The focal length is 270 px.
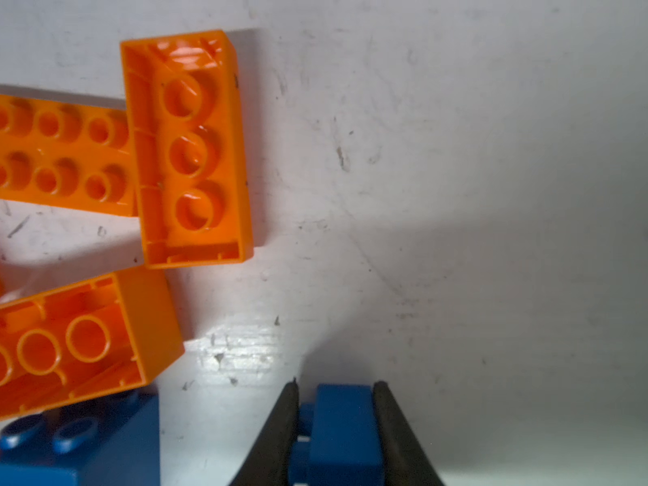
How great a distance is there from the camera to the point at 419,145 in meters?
0.090

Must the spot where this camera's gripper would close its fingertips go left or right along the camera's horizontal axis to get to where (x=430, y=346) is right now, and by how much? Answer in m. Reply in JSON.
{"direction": "right", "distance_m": 0.034}

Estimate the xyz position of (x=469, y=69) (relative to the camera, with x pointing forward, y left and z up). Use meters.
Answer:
(0.086, -0.048, 0.053)

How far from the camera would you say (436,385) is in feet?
0.316

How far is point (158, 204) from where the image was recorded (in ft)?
0.294

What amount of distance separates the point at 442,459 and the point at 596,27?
0.146m

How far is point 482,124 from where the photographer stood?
8.7 cm

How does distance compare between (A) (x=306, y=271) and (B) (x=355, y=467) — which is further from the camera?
(A) (x=306, y=271)

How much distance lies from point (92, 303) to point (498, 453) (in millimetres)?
151

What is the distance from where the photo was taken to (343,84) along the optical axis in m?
0.090

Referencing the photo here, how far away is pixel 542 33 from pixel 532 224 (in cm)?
5.8

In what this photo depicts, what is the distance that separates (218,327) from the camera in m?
0.102

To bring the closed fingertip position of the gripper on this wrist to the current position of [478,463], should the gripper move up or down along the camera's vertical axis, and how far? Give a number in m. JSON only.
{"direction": "down", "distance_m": 0.026}

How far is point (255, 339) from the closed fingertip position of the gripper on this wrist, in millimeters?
33

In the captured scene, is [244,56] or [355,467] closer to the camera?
[355,467]

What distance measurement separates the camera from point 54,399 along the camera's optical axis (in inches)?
3.33

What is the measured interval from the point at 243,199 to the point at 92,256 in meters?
0.064

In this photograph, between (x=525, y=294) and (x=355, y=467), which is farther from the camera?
(x=525, y=294)

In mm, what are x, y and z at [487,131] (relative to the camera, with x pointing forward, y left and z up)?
(88, -55, 35)

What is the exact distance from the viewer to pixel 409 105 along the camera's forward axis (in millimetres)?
89

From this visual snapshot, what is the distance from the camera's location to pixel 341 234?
0.095m

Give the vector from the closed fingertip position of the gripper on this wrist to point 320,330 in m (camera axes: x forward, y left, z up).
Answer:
(0.003, 0.004, 0.020)

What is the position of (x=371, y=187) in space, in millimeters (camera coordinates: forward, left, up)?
(92, -16, 18)

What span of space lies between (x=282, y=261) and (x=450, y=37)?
0.089 meters

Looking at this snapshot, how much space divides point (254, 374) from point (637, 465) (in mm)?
140
